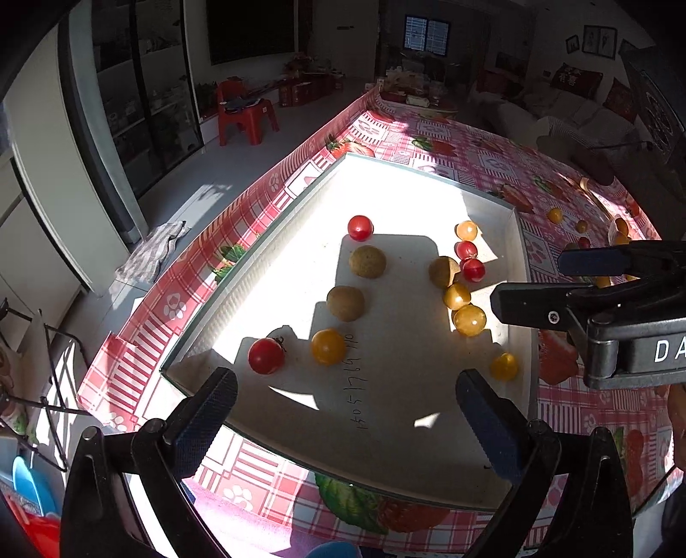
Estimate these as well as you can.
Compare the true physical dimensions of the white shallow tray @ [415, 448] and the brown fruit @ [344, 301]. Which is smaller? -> the brown fruit
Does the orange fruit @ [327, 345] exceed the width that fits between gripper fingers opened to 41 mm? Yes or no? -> no
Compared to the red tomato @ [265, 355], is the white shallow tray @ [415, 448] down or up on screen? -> down
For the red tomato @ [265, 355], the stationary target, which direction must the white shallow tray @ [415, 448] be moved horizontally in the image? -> left
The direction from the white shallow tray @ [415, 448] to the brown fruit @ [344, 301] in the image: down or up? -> up
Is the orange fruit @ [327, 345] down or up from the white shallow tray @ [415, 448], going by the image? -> up
